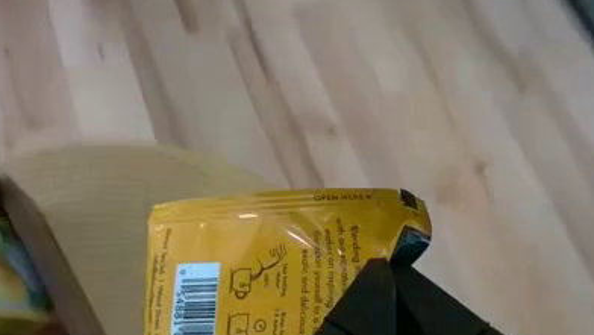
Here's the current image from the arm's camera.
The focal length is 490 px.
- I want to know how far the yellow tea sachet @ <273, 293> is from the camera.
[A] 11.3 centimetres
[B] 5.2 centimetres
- [A]
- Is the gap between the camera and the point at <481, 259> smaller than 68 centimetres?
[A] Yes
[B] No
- [A]
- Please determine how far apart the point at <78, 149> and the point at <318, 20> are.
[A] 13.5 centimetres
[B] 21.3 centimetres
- [B]
